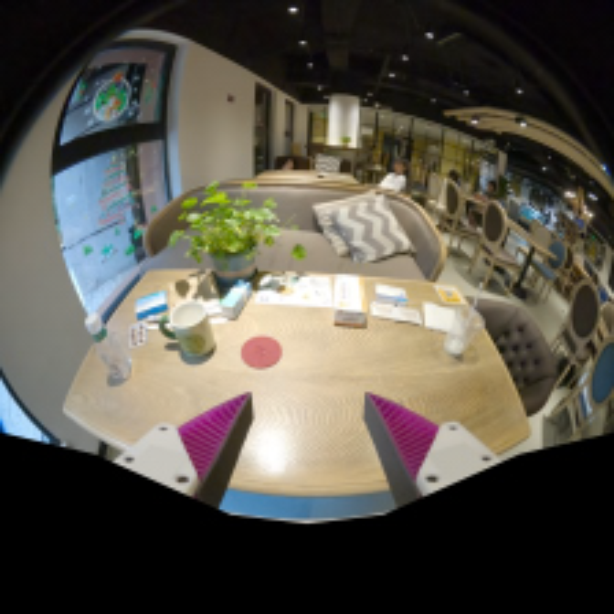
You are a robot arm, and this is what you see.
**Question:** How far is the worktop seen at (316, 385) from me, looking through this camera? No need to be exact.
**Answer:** 45 cm

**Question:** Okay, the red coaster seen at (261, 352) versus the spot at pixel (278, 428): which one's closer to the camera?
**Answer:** the spot at pixel (278, 428)

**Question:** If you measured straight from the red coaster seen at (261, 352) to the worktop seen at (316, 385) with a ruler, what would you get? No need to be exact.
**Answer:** 14 cm

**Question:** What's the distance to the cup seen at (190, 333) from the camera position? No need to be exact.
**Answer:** 43 cm

